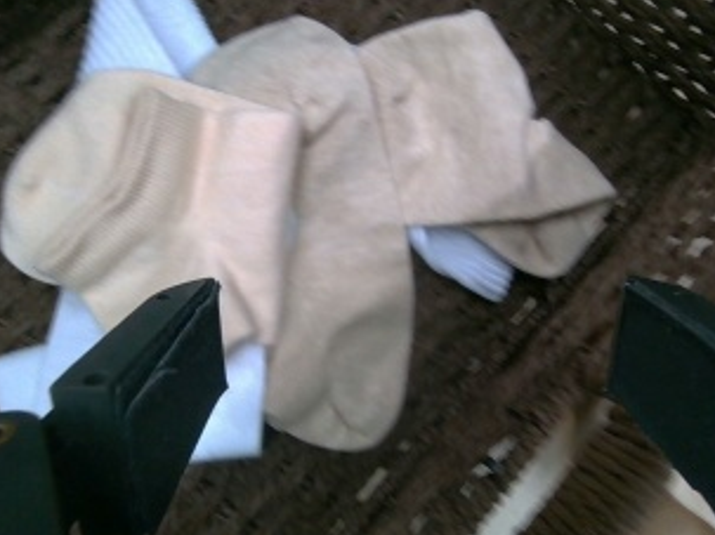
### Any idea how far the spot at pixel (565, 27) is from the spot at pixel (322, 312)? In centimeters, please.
Around 17.6 cm, point to point.

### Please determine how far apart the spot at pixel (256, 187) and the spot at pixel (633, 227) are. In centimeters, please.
Straight line: 15.2 cm.

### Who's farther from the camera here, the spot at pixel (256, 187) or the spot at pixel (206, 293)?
The spot at pixel (256, 187) is further.

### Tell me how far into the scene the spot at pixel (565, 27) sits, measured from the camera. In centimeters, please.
The spot at pixel (565, 27) sits about 23.9 cm away.

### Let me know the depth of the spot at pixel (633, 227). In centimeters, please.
Somewhere near 20.8 cm.

